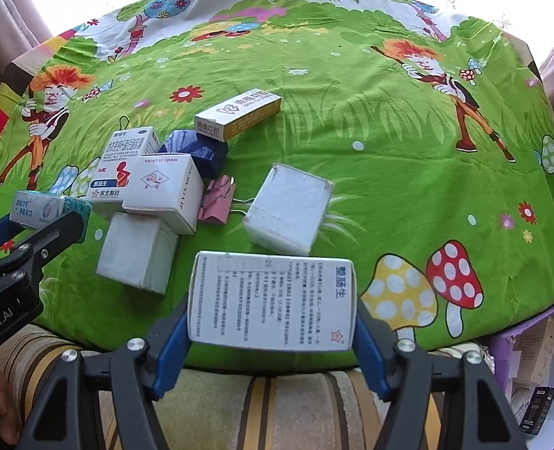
Let me check the distance from the surface at <403, 152> to the surface at <419, 349>. around 17.9 cm
Can you estimate how far the surface at <212, 318> is from the surface at <146, 366>? around 3.5 cm
Tell me if the surface at <403, 152> is nearer to the camera than 29 cm. Write 1 for yes and 0 for no. 1
Quick check: how far is the surface at <381, 284> from the surface at <257, 186>? around 11.4 cm
Tell me the distance between the camera and the surface at <381, 284>. around 15.5 cm
Need depth of the surface at <257, 186> from the camera. around 18.6 cm
depth of the surface at <226, 41> around 29.7 cm
